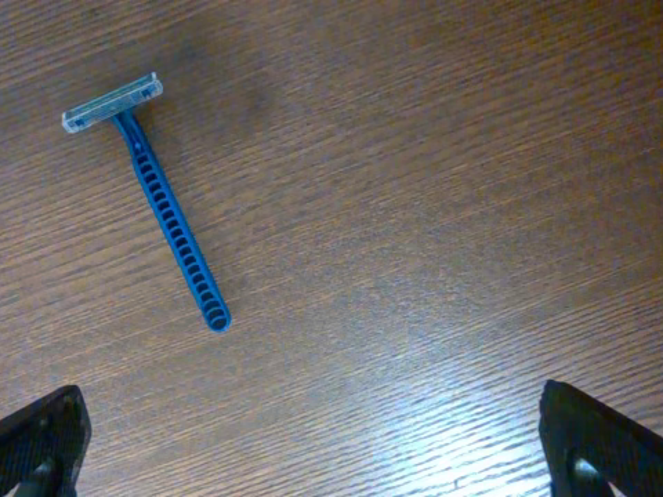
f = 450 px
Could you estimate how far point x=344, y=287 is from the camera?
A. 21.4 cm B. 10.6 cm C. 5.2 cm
A
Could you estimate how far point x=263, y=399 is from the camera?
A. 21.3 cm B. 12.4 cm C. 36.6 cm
A
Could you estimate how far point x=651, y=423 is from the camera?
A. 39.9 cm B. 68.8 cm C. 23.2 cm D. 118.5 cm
C
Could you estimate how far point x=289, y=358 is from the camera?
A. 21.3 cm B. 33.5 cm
A
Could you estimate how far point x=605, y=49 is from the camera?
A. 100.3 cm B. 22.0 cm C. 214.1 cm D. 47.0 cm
B
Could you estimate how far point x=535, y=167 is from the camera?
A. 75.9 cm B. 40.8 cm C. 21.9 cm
C
